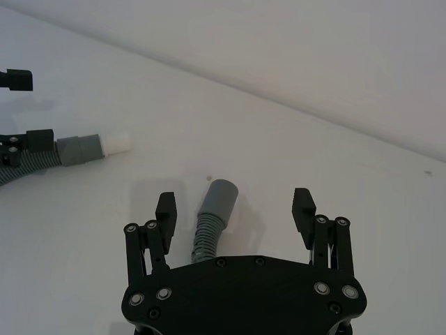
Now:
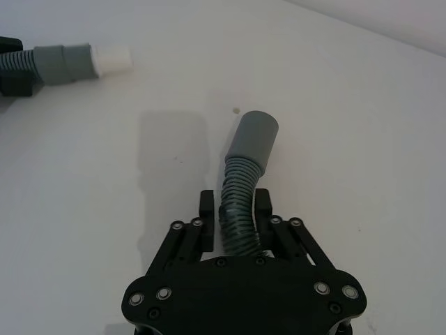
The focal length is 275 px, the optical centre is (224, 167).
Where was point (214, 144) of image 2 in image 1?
[190, 204]
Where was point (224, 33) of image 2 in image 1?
[202, 119]
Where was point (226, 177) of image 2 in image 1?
[197, 229]
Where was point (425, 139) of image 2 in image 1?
[353, 200]
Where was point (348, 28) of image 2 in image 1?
[297, 115]
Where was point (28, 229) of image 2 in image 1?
[43, 269]
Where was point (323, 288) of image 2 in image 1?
on the gripper
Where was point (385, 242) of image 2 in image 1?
hidden
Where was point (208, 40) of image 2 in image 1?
[189, 125]
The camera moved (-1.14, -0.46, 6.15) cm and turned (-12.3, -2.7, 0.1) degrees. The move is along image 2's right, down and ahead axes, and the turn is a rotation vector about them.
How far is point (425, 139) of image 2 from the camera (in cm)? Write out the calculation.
In image 1: (353, 200)
Lens distortion: small
Without the rotation = (353, 200) rotated by (12.3, 2.7, -0.1) degrees = (369, 141)
Parallax in x = 369 − 425 = -56 px
Pixels from centre = 369 − 224 = 145 px
Depth = (focal length × move right − pixels from centre × move ahead) ÷ parallax = (275 × (-1.14) − 145 × 6.15) ÷ (-56) = (-313.5 − 891.75) ÷ (-56) = -1205.25 ÷ (-56) = 21.5 cm
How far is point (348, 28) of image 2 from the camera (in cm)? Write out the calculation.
In image 1: (297, 115)
Lens distortion: small
Without the rotation = (297, 115) rotated by (12.3, 2.7, -0.1) degrees = (316, 49)
Parallax in x = 316 − 348 = -32 px
Pixels from centre = 316 − 224 = 92 px
Depth = (focal length × move right − pixels from centre × move ahead) ÷ parallax = (275 × (-1.14) − 92 × 6.15) ÷ (-32) = (-313.5 − 565.8) ÷ (-32) = -879.3 ÷ (-32) = 27.5 cm
